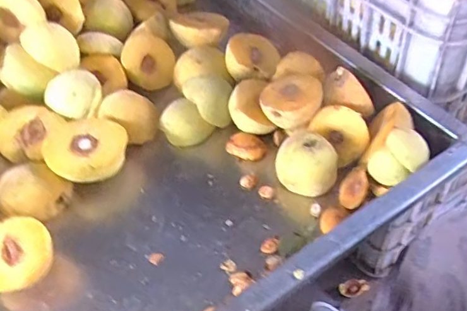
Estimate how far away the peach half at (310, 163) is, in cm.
48.3
